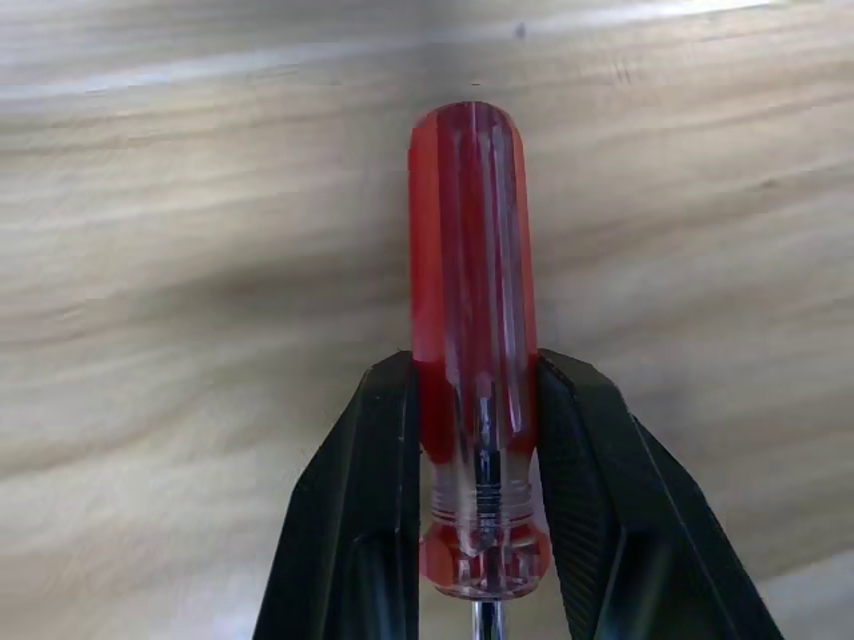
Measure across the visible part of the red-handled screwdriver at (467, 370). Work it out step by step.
Real size ≈ 2.0 cm
Edges: (419, 372), (535, 368)
Size in pixels = √((535 - 419)² + (372 - 368)²) = 116 px
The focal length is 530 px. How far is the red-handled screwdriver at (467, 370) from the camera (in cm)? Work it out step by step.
Depth = focal length · real size / size in pixels = 530 · 2.0 / 116 = 9.1 cm
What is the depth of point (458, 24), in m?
0.12
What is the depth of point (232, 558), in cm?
10.3
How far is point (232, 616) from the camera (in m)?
0.10
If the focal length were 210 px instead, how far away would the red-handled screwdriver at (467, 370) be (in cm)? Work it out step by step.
Depth = focal length · real size / size in pixels = 210 · 2.0 / 116 = 3.6 cm
